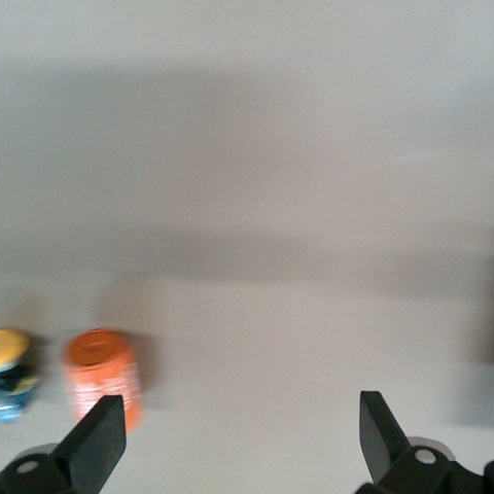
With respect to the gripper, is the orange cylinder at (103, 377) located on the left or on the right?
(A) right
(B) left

(B) left

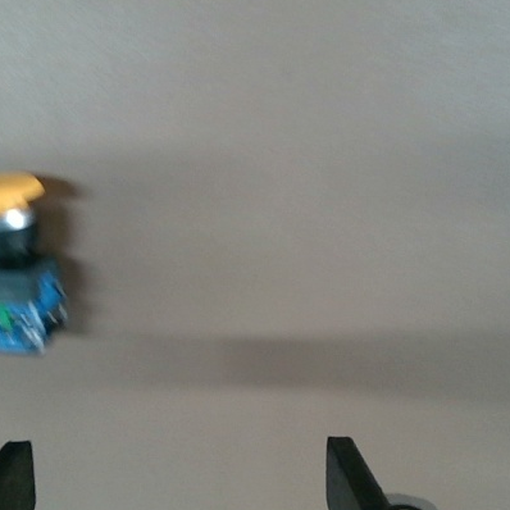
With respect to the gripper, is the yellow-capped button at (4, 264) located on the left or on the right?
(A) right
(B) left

(B) left

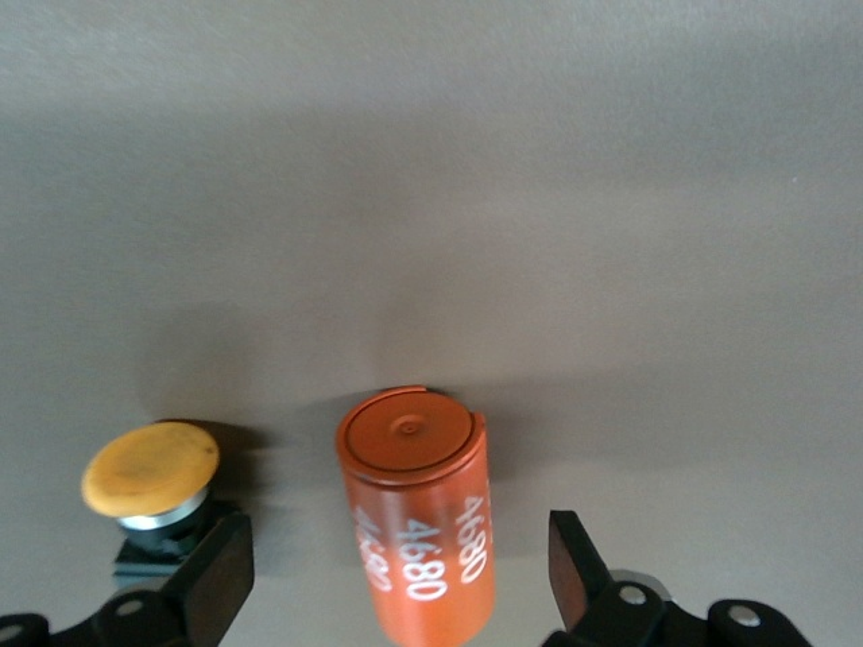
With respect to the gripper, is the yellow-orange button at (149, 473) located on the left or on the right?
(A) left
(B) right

(A) left

